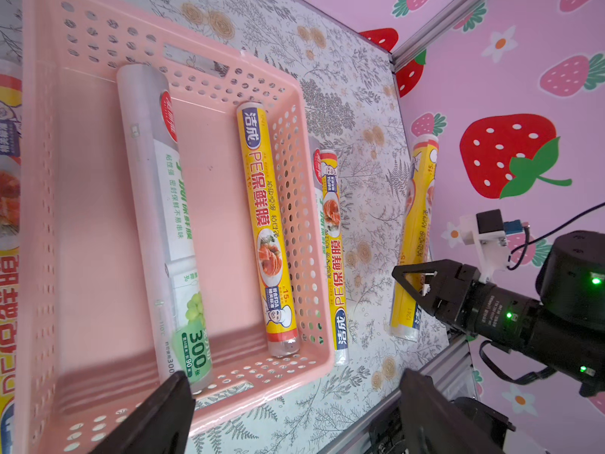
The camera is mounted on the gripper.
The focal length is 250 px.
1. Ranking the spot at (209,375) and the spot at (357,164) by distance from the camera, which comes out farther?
The spot at (357,164).
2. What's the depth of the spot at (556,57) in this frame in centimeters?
Approximately 49 centimetres.
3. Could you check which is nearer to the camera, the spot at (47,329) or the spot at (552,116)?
The spot at (47,329).
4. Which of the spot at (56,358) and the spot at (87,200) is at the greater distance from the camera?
The spot at (87,200).
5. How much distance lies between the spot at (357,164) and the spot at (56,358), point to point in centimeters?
Approximately 48 centimetres.
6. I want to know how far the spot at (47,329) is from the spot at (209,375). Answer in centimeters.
Approximately 13 centimetres.
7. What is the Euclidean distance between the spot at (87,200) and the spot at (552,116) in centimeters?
Approximately 76 centimetres.
